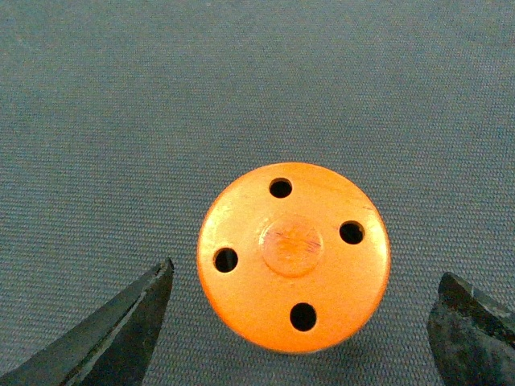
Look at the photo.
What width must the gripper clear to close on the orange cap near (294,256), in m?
around 0.046 metres
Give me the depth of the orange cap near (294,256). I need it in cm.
around 7.5 centimetres
